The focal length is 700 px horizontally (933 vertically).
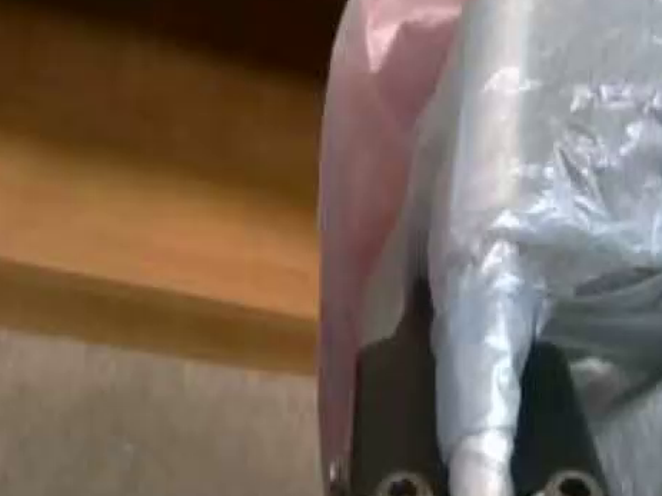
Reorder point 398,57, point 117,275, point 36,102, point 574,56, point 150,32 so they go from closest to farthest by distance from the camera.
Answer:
point 574,56, point 398,57, point 117,275, point 36,102, point 150,32

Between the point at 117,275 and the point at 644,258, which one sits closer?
the point at 644,258

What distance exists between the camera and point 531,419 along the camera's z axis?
0.108m

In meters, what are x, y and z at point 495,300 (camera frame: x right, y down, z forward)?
(0.025, 0.006, 0.105)

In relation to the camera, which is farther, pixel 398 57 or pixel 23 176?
pixel 23 176

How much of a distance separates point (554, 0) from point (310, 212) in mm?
411

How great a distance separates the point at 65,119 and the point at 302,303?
0.188 m

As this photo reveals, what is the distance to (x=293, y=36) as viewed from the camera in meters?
0.623

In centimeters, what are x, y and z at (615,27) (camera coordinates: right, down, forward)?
(4.5, -2.6, 11.1)

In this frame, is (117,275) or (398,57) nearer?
(398,57)

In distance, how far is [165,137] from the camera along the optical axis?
51.3 cm

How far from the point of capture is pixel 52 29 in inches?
21.24

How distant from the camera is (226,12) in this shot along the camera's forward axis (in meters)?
0.613

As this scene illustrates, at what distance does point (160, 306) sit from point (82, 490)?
0.097m

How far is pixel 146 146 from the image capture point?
504mm

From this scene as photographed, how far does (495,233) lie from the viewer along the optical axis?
4.20 inches

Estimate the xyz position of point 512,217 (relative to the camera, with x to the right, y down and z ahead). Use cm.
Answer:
(2.8, -0.3, 10.6)

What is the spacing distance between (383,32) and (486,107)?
0.169ft

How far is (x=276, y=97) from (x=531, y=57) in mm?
475

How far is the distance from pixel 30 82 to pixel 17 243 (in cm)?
11.3

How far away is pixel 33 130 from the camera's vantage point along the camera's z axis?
48.1 centimetres

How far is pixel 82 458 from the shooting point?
44.3 cm

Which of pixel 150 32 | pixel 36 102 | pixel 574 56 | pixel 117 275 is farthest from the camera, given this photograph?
pixel 150 32
